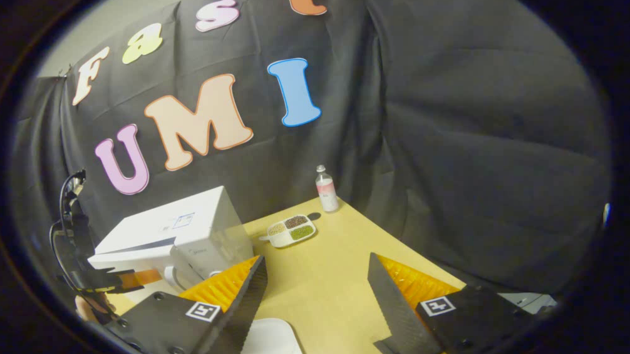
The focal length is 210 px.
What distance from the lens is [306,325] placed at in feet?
0.99

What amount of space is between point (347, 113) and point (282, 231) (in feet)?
2.04

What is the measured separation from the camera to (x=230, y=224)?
477mm

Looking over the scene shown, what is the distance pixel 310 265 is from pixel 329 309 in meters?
0.17

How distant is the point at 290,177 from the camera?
2.770 feet

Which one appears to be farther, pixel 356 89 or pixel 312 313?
pixel 356 89

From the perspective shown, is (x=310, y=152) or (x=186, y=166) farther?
(x=310, y=152)

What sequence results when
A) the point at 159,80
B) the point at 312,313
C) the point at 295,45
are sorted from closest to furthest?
the point at 312,313 → the point at 159,80 → the point at 295,45

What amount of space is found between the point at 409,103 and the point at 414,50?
27.7 cm

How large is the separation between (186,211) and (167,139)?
1.367 feet

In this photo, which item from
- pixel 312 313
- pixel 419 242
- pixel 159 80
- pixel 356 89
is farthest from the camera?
pixel 419 242

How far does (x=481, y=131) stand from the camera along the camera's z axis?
1.626 feet

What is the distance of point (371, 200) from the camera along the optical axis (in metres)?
1.05

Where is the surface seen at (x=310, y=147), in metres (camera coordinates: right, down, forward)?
(-0.020, -0.144, 0.843)

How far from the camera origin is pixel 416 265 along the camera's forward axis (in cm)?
39.5

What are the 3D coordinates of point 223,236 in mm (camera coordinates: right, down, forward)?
(-195, 143, 378)

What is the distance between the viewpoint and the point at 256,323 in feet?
1.04

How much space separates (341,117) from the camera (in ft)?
2.73

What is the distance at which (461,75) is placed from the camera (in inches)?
18.63

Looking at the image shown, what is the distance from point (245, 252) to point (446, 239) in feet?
2.88

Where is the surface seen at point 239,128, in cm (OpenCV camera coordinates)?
(-28.9, -21.1, 70.8)

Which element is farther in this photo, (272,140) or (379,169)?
(379,169)

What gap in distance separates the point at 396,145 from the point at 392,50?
0.54 m
